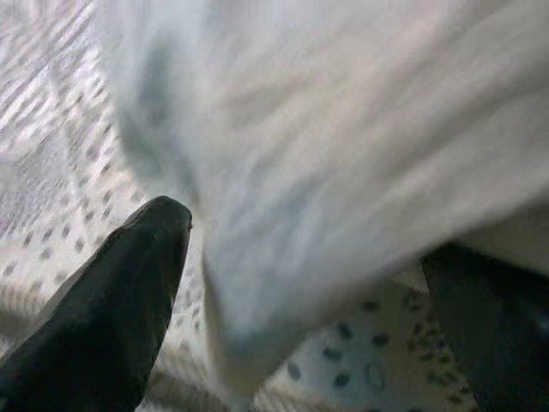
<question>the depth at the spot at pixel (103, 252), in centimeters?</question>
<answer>6.7 centimeters</answer>
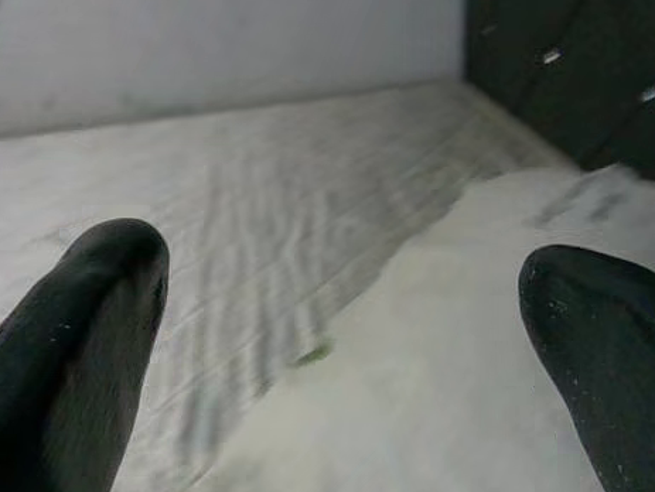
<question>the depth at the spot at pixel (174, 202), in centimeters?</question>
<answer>101.8 centimeters</answer>
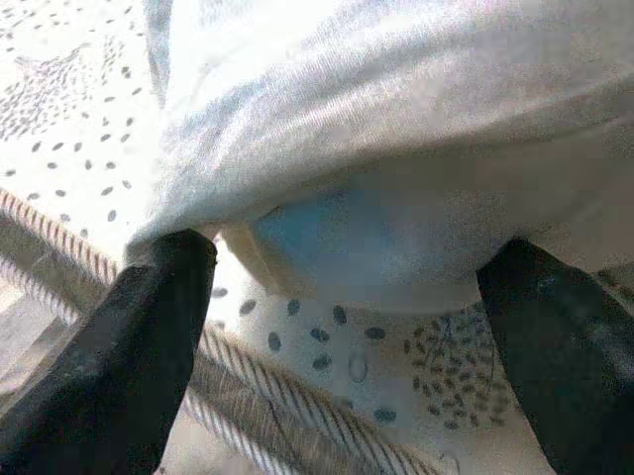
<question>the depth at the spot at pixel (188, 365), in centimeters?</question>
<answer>8.0 centimeters</answer>
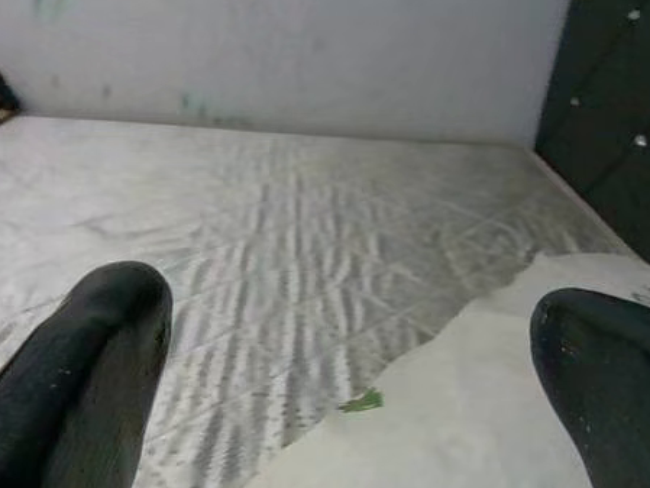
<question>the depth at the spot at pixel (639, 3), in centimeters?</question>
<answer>103.0 centimeters</answer>
